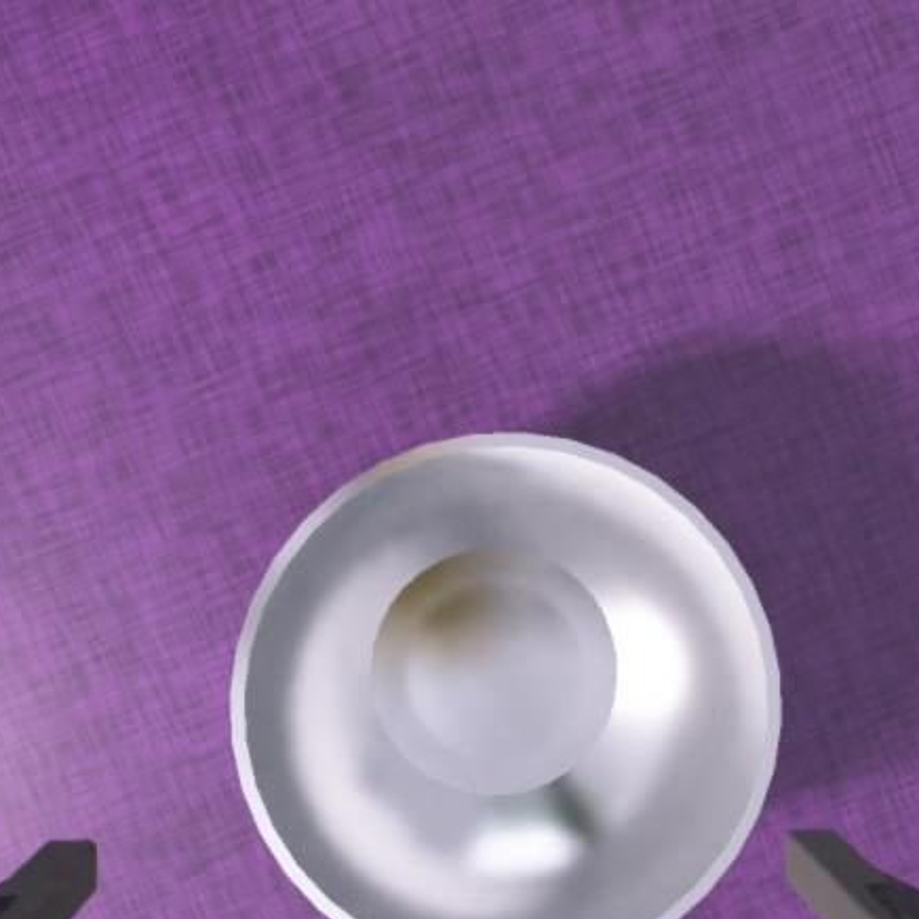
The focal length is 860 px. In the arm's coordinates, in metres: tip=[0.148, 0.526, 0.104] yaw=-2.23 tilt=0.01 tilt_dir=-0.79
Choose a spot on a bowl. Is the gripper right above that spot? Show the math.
Bowl: at (504, 707)
Spot straight below the gripper: (439, 681)
Offset right in the image ~ 0.017 m
Offset up in the image ~ -0.007 m
Image right, in the arm's axes = (cos(yaw), sin(yaw)) = (cos(-2.23), sin(-2.23)) = (-0.612, -0.790)
Image up, in the arm's axes = (-sin(yaw), cos(yaw)) = (0.790, -0.612)
Move = offset right * image right + offset up * image up = 0.017 * (-0.612, -0.790) + (-0.007) * (0.790, -0.612) = (-0.016, -0.009) m
Target = tip + move = (0.148, 0.526) + (-0.016, -0.009) = (0.132, 0.517) m
Length of the move = sqrt((-0.016)**2 + (-0.009)**2) = 0.018 m
Lined up (within 0.02 m)? 0.018 < 0.02, so yes
